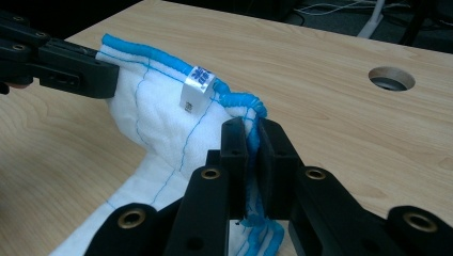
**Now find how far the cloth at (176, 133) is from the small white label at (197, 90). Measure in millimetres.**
Around 42 mm.

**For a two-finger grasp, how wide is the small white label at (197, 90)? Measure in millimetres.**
About 12 mm across.

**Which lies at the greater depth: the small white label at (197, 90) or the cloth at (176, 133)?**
That would be the cloth.

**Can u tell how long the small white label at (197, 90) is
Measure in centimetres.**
Best guess, 2 cm.

